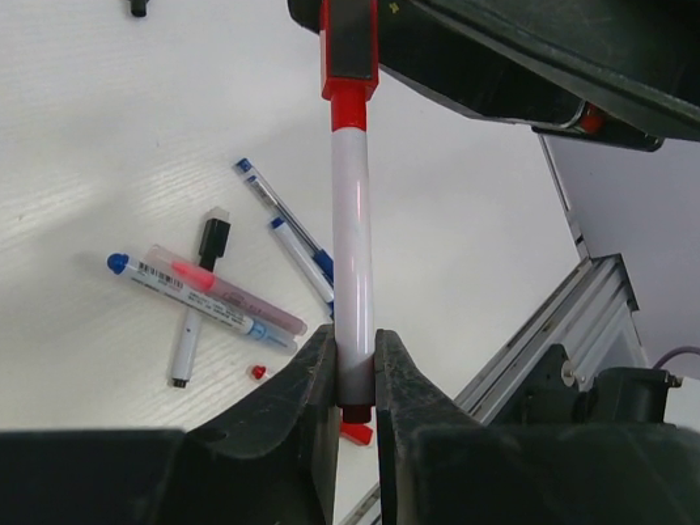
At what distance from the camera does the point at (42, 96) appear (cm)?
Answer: 28.2 cm.
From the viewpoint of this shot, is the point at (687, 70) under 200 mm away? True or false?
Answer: True.
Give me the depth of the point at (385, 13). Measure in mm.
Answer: 153 mm.
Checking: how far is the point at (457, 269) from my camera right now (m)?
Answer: 0.484 m.
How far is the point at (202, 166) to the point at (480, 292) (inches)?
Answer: 11.6 in.
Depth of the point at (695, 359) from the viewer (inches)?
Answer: 26.7 in.
